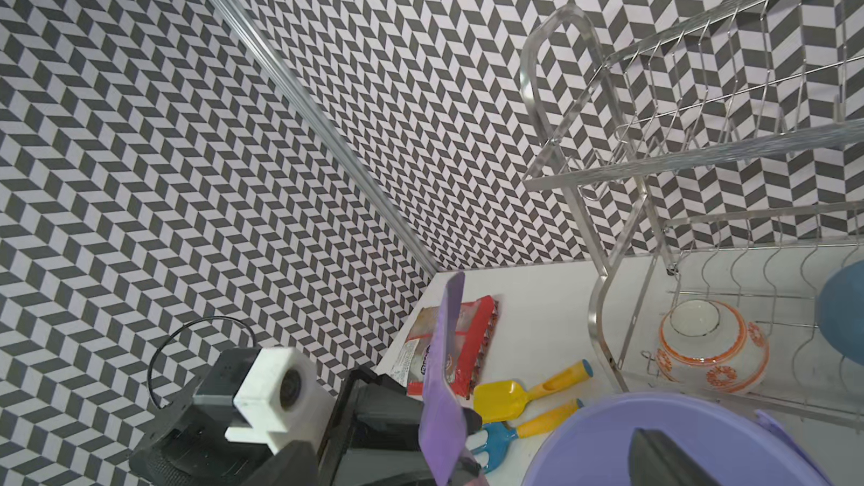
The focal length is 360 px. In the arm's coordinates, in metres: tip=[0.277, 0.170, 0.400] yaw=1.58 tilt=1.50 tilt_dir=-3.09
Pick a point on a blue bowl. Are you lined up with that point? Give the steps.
Blue bowl: pixel (861, 312)
Going straight down, the gripper lands: below the picture
Offset right in the picture ≈ 0.243 m
Offset up in the picture ≈ 0.196 m
Picture right, in the arm's axes = (cos(yaw), sin(yaw)) = (cos(1.58), sin(1.58)) = (-0.009, 1.000)
Picture up, in the arm's axes = (-sin(yaw), cos(yaw)) = (-1.000, -0.009)
Move = offset right × picture right + offset up × picture up = 0.243 × (-0.009, 1.000) + 0.196 × (-1.000, -0.009) = (-0.198, 0.241) m
Target = tip + move = (0.277, 0.170) + (-0.198, 0.241) = (0.079, 0.411) m
Length of the move = √((-0.198)² + 0.241²) = 0.312 m
Lined up (within 0.02 m)? 0.312 ≥ 0.02, so no
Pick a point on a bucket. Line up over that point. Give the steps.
Bucket: pixel (772, 480)
Going straight down, the gripper lands: below the picture
Offset right in the picture ≈ 0.095 m
Offset up in the picture ≈ 0.075 m
Picture right, in the arm's axes = (cos(yaw), sin(yaw)) = (cos(1.58), sin(1.58)) = (-0.009, 1.000)
Picture up, in the arm's axes = (-sin(yaw), cos(yaw)) = (-1.000, -0.009)
Move = offset right × picture right + offset up × picture up = 0.095 × (-0.009, 1.000) + 0.075 × (-1.000, -0.009) = (-0.076, 0.094) m
Target = tip + move = (0.277, 0.170) + (-0.076, 0.094) = (0.201, 0.264) m
Length of the move = √((-0.076)² + 0.094²) = 0.121 m
Lined up before moving (within 0.02 m)? 0.121 ≥ 0.02, so no
